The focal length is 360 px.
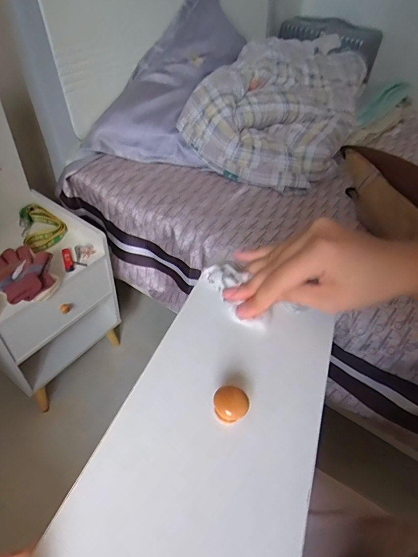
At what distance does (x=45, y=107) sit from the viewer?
2.945 feet

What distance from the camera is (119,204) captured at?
910mm

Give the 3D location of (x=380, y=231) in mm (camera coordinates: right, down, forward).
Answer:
(412, -112, 855)

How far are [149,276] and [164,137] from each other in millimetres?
384

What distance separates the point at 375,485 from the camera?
952mm

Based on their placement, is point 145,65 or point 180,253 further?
point 145,65

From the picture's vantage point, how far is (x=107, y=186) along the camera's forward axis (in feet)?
3.084

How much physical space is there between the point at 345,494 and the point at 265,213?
0.605m

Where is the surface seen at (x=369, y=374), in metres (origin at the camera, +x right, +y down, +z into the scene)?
(0.322, 0.192, 0.713)

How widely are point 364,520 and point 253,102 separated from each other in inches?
36.14

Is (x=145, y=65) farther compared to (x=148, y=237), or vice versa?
(x=145, y=65)

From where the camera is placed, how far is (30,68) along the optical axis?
83.9cm

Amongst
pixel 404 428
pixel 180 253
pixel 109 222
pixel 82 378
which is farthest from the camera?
pixel 82 378

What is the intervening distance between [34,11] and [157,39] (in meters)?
0.389

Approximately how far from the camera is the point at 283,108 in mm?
942

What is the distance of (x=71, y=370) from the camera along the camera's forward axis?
42.31 inches

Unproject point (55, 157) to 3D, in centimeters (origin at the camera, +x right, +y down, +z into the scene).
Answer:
(-42.5, -33.5, 98.5)

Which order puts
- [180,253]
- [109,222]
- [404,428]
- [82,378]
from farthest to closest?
[82,378] > [109,222] > [180,253] > [404,428]

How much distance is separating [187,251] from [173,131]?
355 millimetres

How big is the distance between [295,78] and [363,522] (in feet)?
3.520

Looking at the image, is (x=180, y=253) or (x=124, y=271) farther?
(x=124, y=271)

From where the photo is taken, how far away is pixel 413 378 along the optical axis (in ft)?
2.140

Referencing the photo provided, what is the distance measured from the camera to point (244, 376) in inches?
10.23
